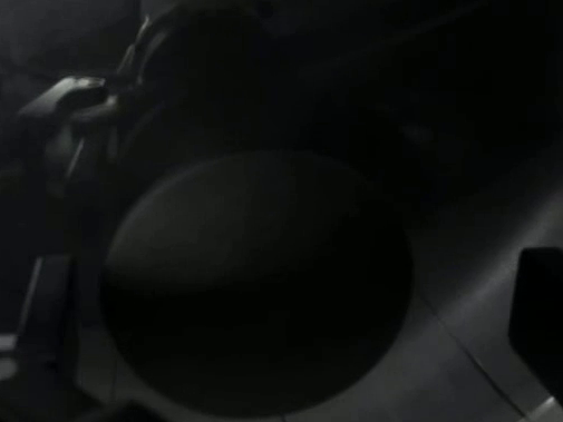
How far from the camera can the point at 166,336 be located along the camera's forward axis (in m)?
0.15

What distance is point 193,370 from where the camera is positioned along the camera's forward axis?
0.493 ft

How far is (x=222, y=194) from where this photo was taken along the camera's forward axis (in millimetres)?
142

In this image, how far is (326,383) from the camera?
15.5 centimetres

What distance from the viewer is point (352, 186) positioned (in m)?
0.15

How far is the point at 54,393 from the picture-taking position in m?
0.10
